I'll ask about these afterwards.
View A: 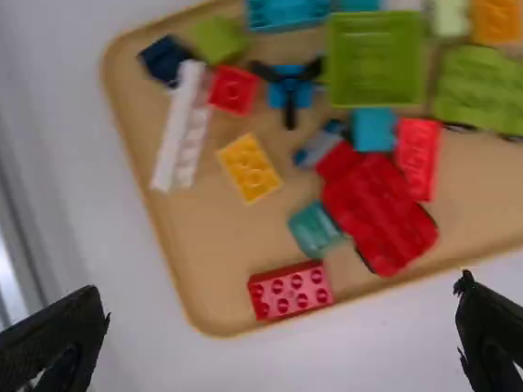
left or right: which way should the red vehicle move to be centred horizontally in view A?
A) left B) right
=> A
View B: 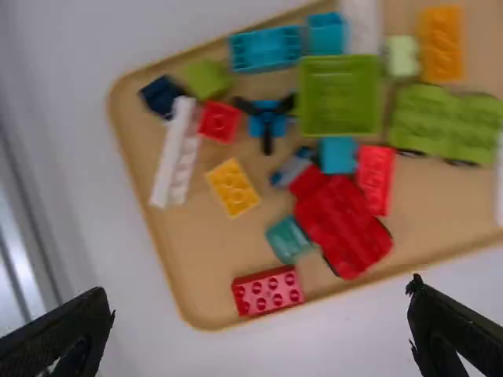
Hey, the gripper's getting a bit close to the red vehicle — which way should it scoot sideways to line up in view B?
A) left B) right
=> B
